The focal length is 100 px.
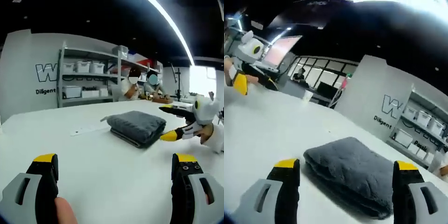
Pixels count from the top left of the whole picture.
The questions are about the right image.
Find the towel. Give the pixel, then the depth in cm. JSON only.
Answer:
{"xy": [352, 172], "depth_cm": 12.8}

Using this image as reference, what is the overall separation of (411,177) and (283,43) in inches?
31.09

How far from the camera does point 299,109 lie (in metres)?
0.503

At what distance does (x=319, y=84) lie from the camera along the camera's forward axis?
4134 mm

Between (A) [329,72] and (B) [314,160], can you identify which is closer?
(B) [314,160]

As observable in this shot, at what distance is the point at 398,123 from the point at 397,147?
0.611 meters

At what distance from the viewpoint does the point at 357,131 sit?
0.723 meters

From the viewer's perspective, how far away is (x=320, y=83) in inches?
163.28

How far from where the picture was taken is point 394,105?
2.231 metres

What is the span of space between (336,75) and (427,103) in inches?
136.37

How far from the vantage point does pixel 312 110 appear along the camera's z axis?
2.084 feet

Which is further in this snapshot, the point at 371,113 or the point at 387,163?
the point at 371,113

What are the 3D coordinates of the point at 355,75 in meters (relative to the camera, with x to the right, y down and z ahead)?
(0.568, -1.108, 2.794)

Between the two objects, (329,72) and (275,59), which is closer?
(275,59)

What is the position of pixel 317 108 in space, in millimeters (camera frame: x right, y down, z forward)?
(-152, -33, 804)

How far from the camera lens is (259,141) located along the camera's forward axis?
151 mm

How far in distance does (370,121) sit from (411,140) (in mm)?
1192

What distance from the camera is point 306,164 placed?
174mm
